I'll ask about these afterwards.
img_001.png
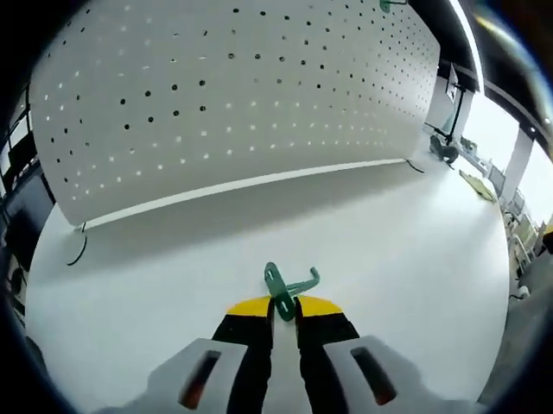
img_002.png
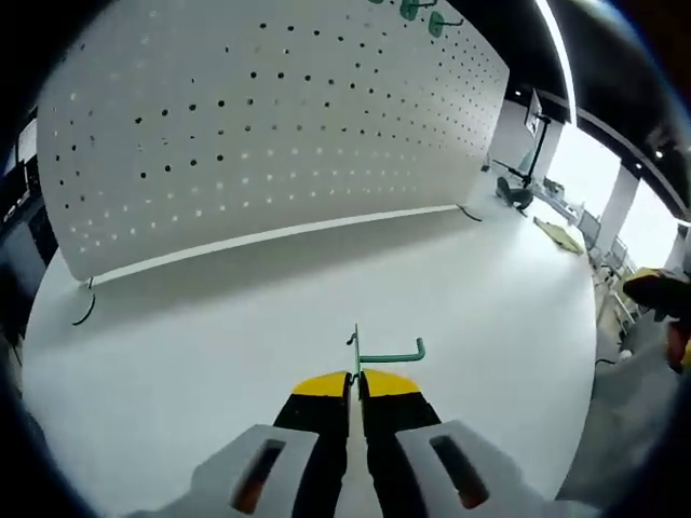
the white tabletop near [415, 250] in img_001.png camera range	17.0cm.
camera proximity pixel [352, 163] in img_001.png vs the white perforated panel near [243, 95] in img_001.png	The white perforated panel near [243, 95] in img_001.png.
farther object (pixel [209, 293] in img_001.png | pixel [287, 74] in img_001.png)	Pixel [287, 74] in img_001.png.
